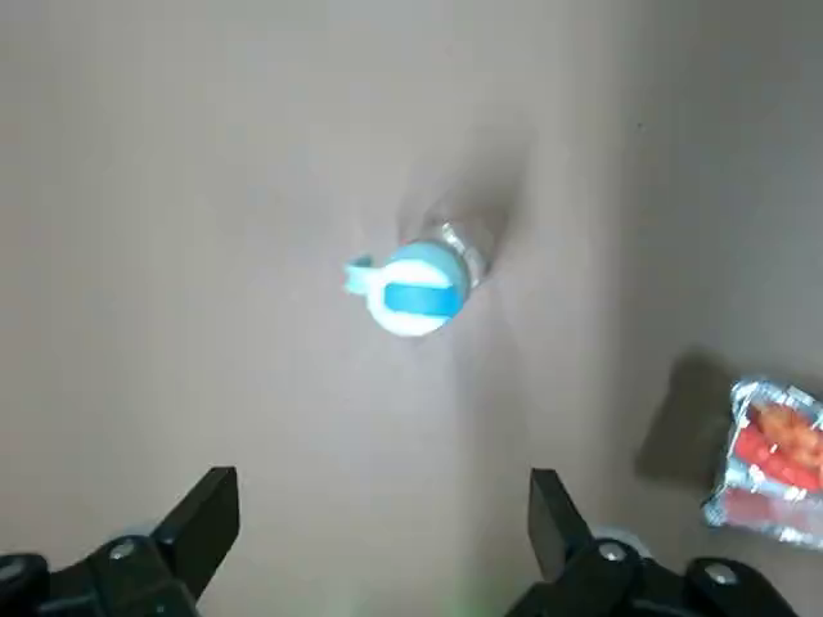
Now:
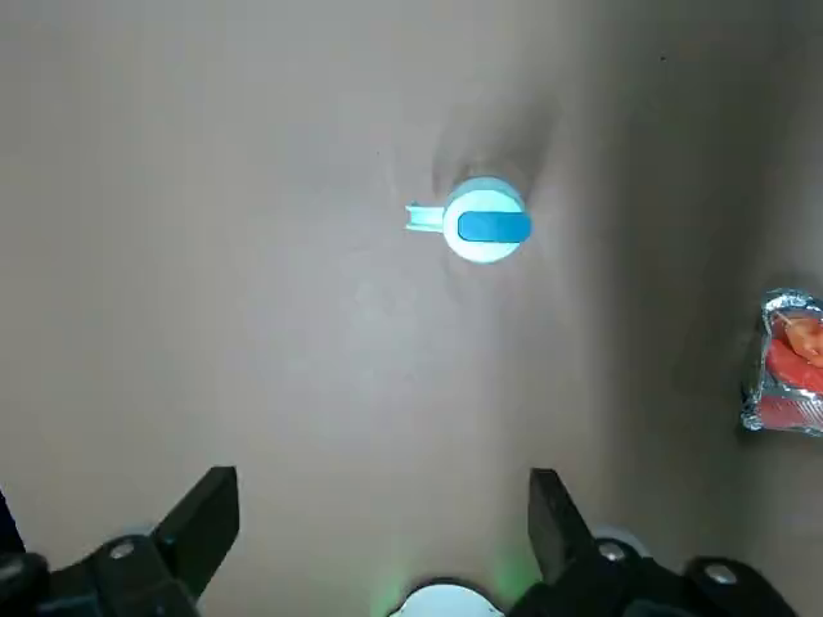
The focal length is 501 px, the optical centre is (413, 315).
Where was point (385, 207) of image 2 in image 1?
[348, 254]
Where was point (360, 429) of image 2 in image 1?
[312, 476]
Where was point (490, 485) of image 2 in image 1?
[441, 547]
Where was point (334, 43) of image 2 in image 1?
[307, 87]
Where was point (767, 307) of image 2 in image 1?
[737, 394]
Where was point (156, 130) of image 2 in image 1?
[130, 160]
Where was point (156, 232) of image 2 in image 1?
[124, 259]
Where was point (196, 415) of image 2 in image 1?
[151, 444]
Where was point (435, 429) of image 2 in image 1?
[387, 484]
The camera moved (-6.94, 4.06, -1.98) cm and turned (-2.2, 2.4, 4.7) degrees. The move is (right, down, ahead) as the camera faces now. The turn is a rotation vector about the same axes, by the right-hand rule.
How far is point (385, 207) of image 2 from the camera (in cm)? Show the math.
Same point in image 1: (348, 254)
Lens distortion: small
With the camera's turn undone = (348, 254) rotated by (2.2, -2.4, -4.7) degrees = (321, 240)
Disparity in x = 321 − 385 = -64 px
Pixels from centre = 321 − 413 = -92 px
Depth = (focal length × move right − pixels from centre × move ahead) / disparity = (501 × (-6.94) − (-92) × (-1.98)) / (-64) = (-3476.94 − 182.16) / (-64) = -3659.1 / (-64) = 57.2 cm
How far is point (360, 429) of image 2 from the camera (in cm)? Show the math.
Same point in image 1: (312, 476)
Lens distortion: small
With the camera's turn undone = (312, 476) rotated by (2.2, -2.4, -4.7) degrees = (304, 465)
Disparity in x = 304 − 360 = -56 px
Pixels from centre = 304 − 413 = -109 px
Depth = (focal length × move right − pixels from centre × move ahead) / disparity = (501 × (-6.94) − (-109) × (-1.98)) / (-56) = (-3476.94 − 215.82) / (-56) = -3692.76 / (-56) = 65.9 cm
